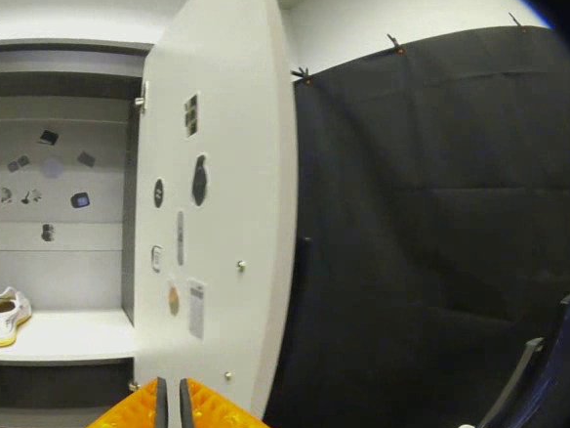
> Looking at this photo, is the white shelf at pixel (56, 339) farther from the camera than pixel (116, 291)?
No.
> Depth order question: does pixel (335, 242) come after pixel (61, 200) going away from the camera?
Yes.
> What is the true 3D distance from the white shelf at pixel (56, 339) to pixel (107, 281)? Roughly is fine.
273 mm.
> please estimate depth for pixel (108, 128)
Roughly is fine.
686 mm.
